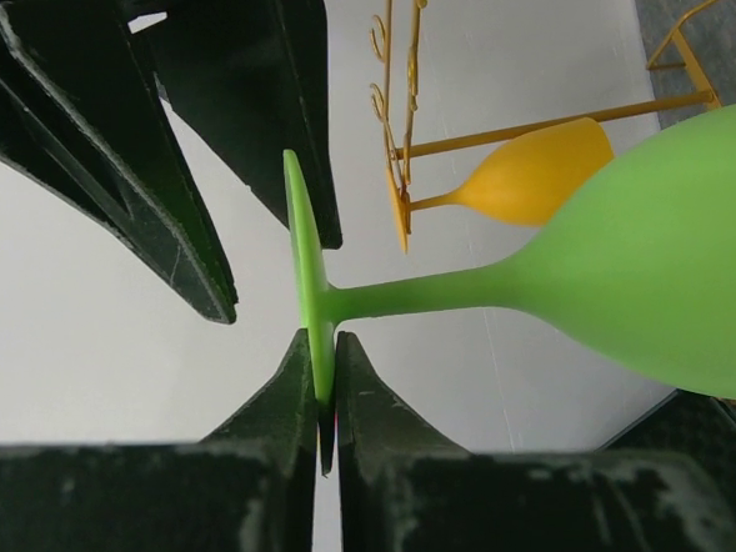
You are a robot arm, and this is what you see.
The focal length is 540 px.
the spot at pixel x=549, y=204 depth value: 42 cm
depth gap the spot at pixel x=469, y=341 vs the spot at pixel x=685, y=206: 55 cm
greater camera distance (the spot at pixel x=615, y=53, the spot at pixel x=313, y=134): The spot at pixel x=615, y=53
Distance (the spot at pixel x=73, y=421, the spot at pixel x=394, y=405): 68 cm
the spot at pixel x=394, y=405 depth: 9 cm
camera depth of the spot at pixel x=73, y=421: 65 cm
